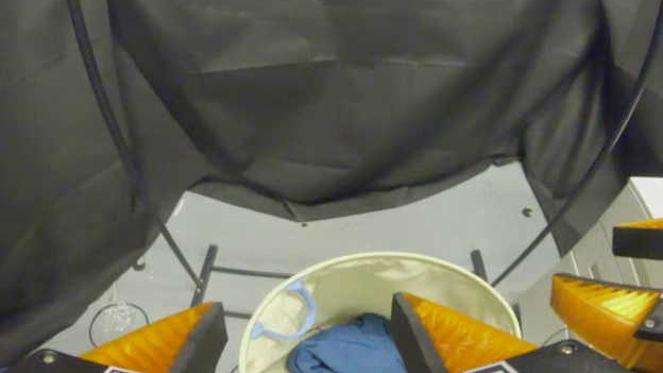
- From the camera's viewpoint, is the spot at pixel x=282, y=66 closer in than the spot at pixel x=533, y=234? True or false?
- True
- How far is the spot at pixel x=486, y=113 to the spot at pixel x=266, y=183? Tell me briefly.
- That's roughly 813mm.
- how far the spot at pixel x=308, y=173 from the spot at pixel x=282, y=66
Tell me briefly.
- The distance is about 426mm.
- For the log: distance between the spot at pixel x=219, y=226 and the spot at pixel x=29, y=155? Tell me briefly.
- It comes to 693mm.
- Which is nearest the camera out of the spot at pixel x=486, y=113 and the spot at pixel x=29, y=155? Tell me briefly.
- The spot at pixel x=29, y=155.
